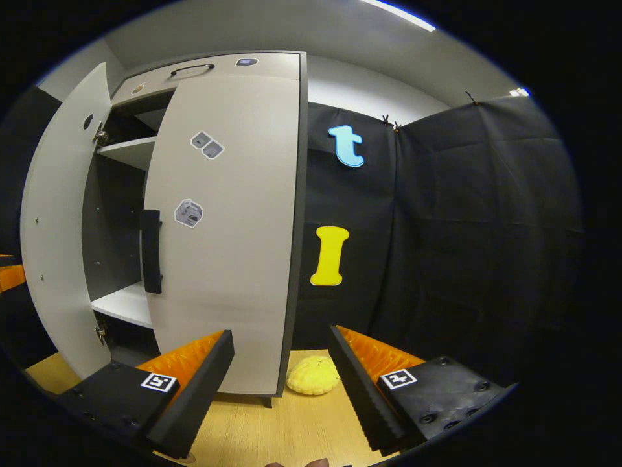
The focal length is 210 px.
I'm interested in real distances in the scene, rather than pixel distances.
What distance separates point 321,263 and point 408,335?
645 mm

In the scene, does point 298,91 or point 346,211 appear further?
point 346,211

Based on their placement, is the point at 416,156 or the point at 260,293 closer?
the point at 260,293

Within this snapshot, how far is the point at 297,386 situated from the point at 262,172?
65.1 cm

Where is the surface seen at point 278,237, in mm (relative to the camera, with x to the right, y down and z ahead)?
(-50, 7, 314)

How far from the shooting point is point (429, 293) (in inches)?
32.63

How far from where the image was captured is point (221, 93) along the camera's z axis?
26.9cm

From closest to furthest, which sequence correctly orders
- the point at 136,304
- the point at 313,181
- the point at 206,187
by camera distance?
the point at 206,187 → the point at 136,304 → the point at 313,181

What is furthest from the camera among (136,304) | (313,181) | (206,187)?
(313,181)

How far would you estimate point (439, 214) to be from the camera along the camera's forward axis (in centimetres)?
82.8

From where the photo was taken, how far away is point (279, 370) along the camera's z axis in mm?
337

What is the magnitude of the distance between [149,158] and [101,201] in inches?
7.41

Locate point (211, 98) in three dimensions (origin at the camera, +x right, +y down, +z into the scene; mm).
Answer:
(-162, -278, 264)

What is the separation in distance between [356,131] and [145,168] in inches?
41.81

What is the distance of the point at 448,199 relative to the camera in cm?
78.5

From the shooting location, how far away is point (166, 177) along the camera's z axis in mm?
250

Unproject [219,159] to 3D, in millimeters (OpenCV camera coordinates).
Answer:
(-135, -129, 276)

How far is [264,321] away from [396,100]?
1.787m

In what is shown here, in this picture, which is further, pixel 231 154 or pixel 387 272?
pixel 387 272

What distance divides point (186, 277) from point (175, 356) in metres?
0.221

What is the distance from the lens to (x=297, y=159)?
31.7 centimetres

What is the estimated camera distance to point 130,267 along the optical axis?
472mm

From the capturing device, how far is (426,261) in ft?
2.876
